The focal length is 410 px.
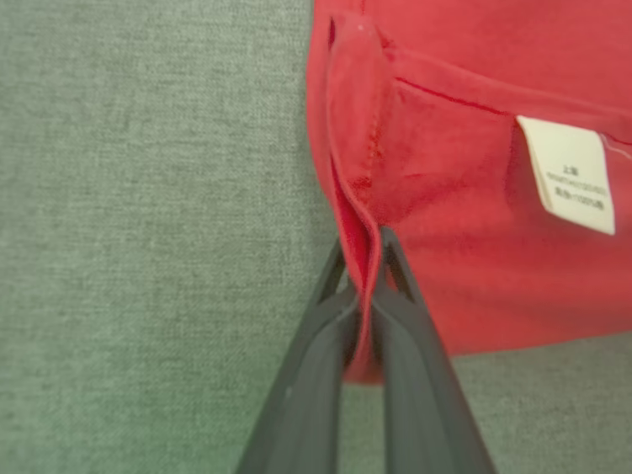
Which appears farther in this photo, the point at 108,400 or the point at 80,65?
the point at 80,65

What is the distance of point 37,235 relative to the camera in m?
0.113

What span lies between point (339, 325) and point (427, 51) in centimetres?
10.6

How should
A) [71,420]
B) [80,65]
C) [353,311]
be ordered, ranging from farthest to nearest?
[80,65] > [71,420] > [353,311]

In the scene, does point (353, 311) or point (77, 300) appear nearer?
point (353, 311)

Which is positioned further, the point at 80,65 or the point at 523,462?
the point at 80,65

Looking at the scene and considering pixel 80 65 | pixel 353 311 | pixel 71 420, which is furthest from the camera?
pixel 80 65

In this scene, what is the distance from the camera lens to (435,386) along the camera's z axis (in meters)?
0.064

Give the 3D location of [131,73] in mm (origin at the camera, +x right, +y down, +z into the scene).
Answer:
(-55, -49, 127)

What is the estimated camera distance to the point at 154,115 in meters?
0.123

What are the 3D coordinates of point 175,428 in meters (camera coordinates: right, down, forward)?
(-0.034, 0.047, 0.104)

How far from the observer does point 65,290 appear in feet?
0.362

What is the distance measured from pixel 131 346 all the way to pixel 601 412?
5.12 inches

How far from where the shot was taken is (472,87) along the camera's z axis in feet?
0.421

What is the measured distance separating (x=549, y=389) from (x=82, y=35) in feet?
0.575

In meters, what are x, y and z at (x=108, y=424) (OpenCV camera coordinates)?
(-0.050, 0.046, 0.104)

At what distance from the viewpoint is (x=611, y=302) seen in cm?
11.5

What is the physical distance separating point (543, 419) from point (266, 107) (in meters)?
0.121

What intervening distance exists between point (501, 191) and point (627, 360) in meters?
0.063

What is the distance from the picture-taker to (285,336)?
0.109 meters

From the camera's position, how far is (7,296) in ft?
0.358

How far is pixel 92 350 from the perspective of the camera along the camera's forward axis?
4.22 inches

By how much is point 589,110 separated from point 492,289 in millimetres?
77
